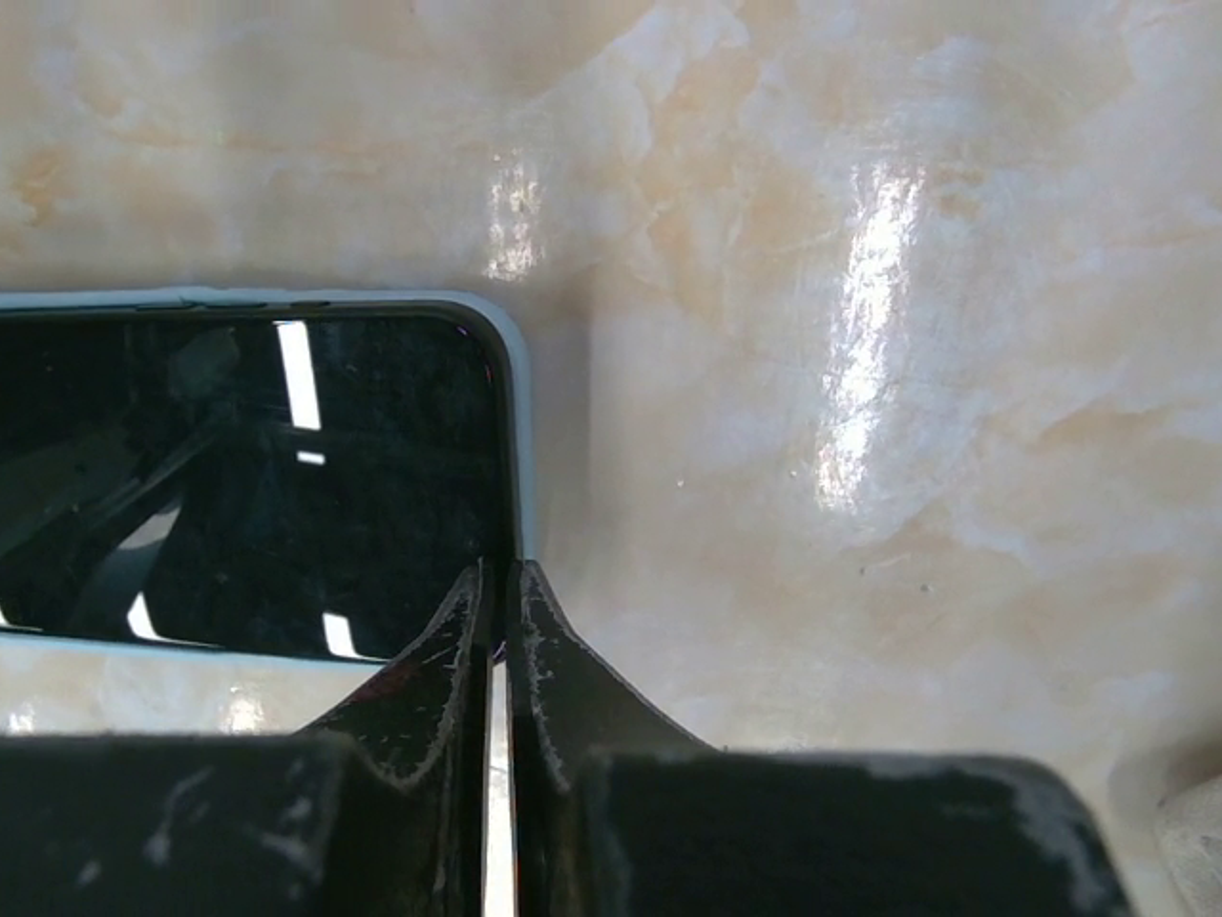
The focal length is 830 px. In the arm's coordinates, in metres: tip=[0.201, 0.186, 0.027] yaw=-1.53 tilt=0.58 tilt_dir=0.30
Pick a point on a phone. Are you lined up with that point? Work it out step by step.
Phone: at (180, 469)
Where the gripper would land: (516, 540)
Gap right in the picture ≈ -0.066 m
Gap up in the picture ≈ 0.014 m
Picture right, in the arm's axes = (cos(yaw), sin(yaw)) = (cos(-1.53), sin(-1.53)) = (0.041, -0.999)
Picture up, in the arm's axes = (-sin(yaw), cos(yaw)) = (0.999, 0.041)
Move = gap right × picture right + gap up × picture up = -0.066 × (0.041, -0.999) + 0.014 × (0.999, 0.041) = (0.011, 0.067) m
Goal = tip + move = (0.201, 0.186) + (0.011, 0.067) = (0.212, 0.253) m
Length of the move = √(0.011² + 0.067²) = 0.068 m
Lined up (within 0.02 m)? 0.068 ≥ 0.02, so no
